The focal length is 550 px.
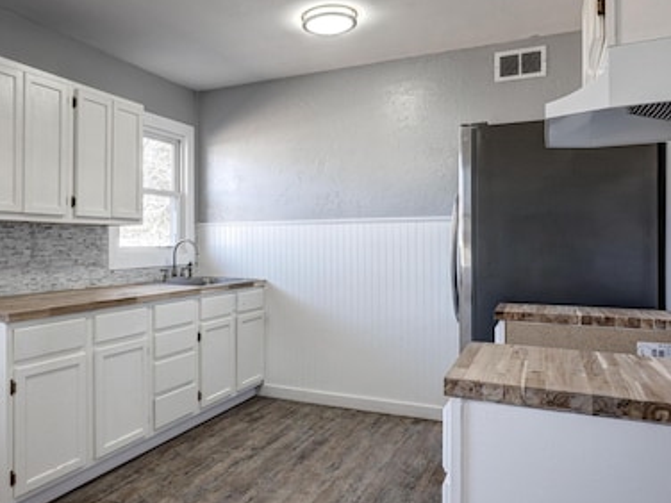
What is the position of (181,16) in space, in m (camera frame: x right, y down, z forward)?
(-0.89, -1.34, 3.05)

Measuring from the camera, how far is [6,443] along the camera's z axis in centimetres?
214

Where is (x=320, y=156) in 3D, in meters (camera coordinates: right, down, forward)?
(-0.13, -0.72, 4.15)

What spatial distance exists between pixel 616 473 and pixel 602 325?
1.13 meters

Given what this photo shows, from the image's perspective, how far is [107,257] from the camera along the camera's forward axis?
356 centimetres

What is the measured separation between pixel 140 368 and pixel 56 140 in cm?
130

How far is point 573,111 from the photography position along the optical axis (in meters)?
1.67

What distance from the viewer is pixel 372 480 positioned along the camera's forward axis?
2.86 m

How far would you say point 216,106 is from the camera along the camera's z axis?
447cm

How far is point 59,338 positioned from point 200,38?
80.6 inches

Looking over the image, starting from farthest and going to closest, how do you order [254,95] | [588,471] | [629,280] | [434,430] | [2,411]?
[254,95]
[434,430]
[629,280]
[2,411]
[588,471]

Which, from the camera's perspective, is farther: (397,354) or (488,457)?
(397,354)

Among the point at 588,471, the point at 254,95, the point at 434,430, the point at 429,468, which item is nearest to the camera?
the point at 588,471

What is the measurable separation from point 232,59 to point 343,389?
2.49m

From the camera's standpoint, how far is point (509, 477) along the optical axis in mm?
1186

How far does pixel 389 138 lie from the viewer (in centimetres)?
398

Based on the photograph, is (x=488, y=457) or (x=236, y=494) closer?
(x=488, y=457)

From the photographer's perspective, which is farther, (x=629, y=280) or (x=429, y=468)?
(x=429, y=468)

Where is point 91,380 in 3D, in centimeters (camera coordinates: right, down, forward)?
(-120, 64, 259)

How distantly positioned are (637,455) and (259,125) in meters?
3.68

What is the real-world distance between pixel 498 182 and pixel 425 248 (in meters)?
1.19

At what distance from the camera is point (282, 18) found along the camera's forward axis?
316 centimetres

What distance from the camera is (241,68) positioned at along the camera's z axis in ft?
13.1
